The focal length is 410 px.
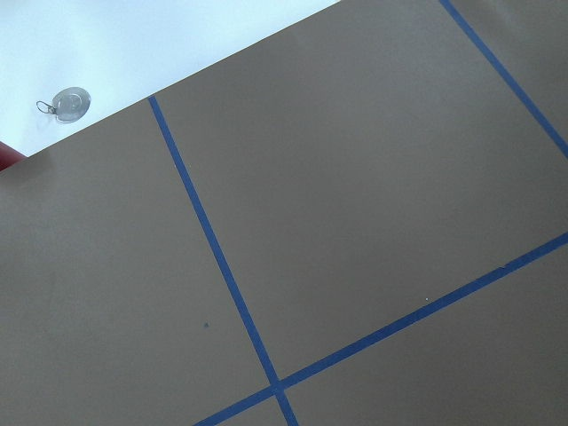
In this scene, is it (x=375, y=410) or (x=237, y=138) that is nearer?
(x=375, y=410)

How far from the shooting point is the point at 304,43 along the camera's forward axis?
1.764ft

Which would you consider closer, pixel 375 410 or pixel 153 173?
pixel 375 410

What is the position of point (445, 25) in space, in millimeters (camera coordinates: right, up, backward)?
(205, 241, -522)

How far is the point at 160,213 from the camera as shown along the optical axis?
0.495 m

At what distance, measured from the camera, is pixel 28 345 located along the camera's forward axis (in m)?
0.469

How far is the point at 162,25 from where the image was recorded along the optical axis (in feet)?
2.255

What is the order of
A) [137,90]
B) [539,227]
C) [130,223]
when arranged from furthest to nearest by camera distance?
1. [137,90]
2. [130,223]
3. [539,227]

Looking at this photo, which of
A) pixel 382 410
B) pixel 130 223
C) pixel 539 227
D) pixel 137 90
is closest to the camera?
pixel 382 410

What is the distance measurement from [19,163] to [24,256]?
128 mm

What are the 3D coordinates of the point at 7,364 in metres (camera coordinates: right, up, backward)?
(-0.314, -0.170, -0.465)

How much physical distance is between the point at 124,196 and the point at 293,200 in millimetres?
208

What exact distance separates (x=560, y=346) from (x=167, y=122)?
0.506 meters

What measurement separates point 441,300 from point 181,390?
0.948ft

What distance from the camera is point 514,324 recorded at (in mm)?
416

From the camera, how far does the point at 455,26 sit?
52.0 cm

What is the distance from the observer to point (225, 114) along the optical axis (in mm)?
522

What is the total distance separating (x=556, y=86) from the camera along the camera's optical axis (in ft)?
1.580

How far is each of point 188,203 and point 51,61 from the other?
42.0 cm

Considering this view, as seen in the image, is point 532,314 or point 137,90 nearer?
point 532,314

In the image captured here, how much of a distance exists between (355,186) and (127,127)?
30.2cm

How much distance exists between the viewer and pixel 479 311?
423 millimetres

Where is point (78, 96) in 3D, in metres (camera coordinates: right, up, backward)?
(-0.332, 0.191, -0.664)
